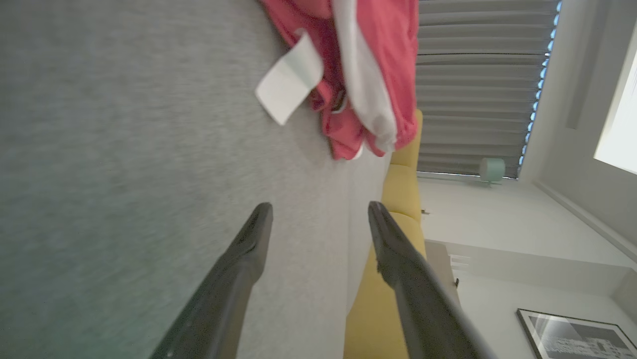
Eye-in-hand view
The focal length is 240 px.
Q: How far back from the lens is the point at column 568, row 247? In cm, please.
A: The camera is 181.8 centimetres from the point at column 568, row 247.
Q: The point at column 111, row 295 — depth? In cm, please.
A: Around 7.7 centimetres.
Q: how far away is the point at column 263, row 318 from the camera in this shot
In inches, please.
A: It's about 6.3 inches away.
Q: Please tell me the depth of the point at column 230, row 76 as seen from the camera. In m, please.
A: I'd estimate 0.111 metres.
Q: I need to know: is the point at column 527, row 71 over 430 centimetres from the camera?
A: No.
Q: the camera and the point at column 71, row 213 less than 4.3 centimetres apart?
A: No.
